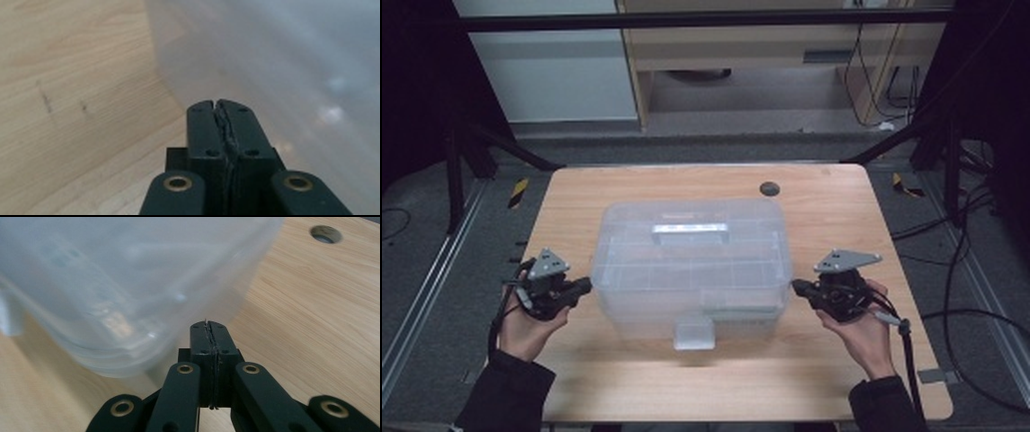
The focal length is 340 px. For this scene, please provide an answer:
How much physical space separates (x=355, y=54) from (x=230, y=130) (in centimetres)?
18.1

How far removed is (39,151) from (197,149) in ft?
0.530

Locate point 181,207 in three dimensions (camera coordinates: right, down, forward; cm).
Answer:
(-0.2, 1.9, 6.4)

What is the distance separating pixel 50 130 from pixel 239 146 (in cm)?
17.0

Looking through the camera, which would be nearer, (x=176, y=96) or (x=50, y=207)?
(x=50, y=207)

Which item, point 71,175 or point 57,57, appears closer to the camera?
point 71,175

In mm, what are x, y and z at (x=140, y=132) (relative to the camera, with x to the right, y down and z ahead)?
(-32, 16, 218)

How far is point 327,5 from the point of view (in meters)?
0.259

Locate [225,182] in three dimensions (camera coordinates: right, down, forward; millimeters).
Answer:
(8, 18, 80)

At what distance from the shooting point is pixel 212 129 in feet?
0.305

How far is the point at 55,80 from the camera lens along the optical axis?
0.238m

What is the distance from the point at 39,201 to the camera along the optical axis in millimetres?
195

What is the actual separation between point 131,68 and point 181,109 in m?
0.050

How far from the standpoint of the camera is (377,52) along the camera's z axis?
0.791 ft

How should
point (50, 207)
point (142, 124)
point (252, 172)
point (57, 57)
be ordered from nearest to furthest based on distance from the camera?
point (252, 172)
point (50, 207)
point (142, 124)
point (57, 57)

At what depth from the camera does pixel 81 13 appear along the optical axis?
0.890 ft

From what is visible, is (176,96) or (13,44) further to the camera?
(13,44)

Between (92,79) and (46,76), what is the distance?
33 millimetres

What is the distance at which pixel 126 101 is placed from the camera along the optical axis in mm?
230

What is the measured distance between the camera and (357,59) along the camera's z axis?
0.235 metres

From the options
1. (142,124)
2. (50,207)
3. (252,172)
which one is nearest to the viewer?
(252,172)

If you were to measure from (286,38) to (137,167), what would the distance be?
0.134m

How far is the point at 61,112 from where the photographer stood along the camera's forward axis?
0.226 metres
